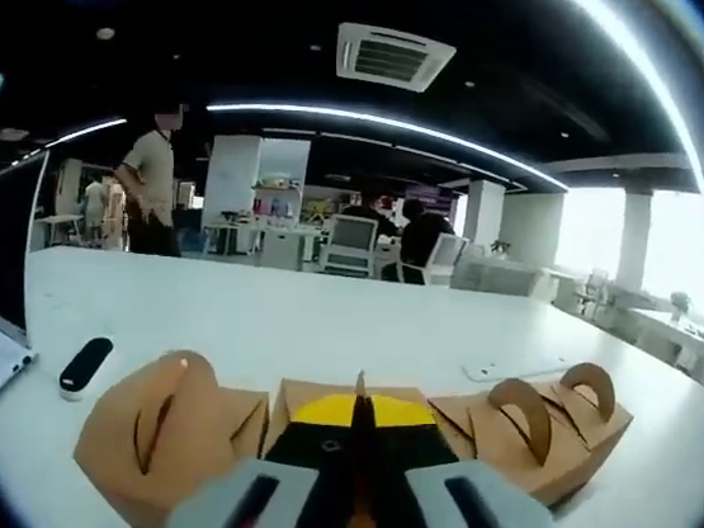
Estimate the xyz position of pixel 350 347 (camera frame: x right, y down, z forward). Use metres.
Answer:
(-0.002, 0.130, 0.406)

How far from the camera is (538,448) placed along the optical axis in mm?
96

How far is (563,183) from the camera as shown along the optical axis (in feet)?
12.534

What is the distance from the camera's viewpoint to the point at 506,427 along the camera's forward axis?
0.399 feet

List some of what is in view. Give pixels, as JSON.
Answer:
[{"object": "dark monitor", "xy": [4, 245]}]

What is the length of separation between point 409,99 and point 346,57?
4.165 feet

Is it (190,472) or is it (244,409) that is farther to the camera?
(244,409)

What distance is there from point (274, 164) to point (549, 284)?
473.5 centimetres

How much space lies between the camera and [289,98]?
309.7cm

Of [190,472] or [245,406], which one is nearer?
[190,472]

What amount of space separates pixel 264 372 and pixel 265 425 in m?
0.188

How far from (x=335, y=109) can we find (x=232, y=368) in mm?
3903

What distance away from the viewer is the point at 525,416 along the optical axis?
115mm

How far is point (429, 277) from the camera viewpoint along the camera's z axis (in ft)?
7.021

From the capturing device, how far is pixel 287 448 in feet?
0.212

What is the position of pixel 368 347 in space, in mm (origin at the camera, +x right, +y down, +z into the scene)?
(26, 133, 414)

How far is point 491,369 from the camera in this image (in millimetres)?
363

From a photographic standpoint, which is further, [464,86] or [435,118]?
[435,118]
